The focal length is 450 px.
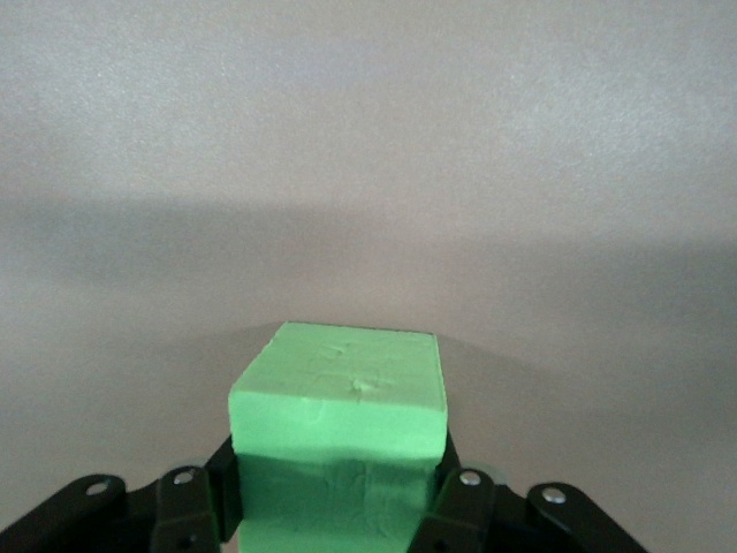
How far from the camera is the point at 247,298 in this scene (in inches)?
6.91

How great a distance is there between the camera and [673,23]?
144 mm

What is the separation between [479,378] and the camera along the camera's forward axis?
0.577 ft

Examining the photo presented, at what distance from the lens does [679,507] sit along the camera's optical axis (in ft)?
0.599

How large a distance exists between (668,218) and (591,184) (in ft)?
0.100

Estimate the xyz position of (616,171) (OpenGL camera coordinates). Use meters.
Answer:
(0.086, 0.039, -0.155)

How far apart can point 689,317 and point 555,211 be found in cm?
6.5

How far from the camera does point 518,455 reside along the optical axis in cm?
18.2

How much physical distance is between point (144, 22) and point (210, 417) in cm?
15.3

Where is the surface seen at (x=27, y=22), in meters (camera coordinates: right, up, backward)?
(-0.122, 0.092, -0.158)

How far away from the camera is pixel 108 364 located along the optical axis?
186 mm

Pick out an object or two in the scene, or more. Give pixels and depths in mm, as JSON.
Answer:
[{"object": "green foam cube", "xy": [337, 445], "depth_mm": 119}]

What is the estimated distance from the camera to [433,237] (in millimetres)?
165

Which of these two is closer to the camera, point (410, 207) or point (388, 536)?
point (388, 536)

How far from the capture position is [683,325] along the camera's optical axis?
166 mm

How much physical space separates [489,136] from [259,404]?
116 mm

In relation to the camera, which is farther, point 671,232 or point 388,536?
point 671,232

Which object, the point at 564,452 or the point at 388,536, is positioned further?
the point at 564,452
